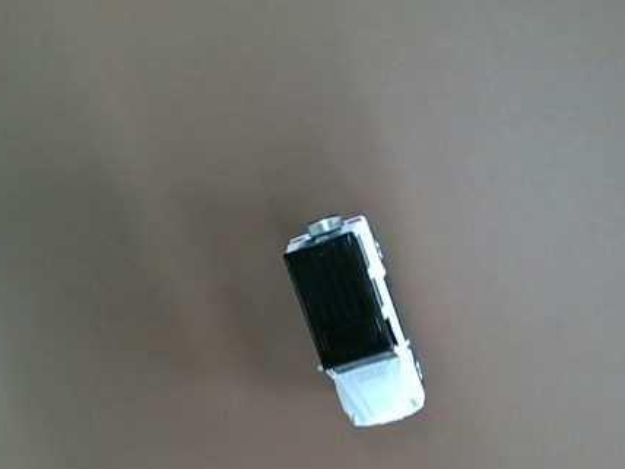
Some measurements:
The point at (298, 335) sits 14.3 inches from the camera.
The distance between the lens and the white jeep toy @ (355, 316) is 12.0 inches.
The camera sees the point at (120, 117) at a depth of 14.8 inches.
